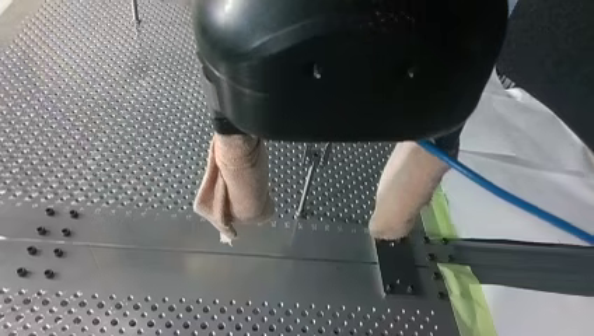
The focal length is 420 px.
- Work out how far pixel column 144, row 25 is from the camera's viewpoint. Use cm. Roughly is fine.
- ~91 cm
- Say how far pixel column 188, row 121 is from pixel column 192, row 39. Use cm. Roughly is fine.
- ~26 cm
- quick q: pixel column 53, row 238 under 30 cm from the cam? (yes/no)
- No
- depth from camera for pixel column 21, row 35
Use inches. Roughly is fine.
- ~32 in
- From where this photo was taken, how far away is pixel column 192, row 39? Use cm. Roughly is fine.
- ~90 cm
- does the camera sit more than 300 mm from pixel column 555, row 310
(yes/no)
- Yes
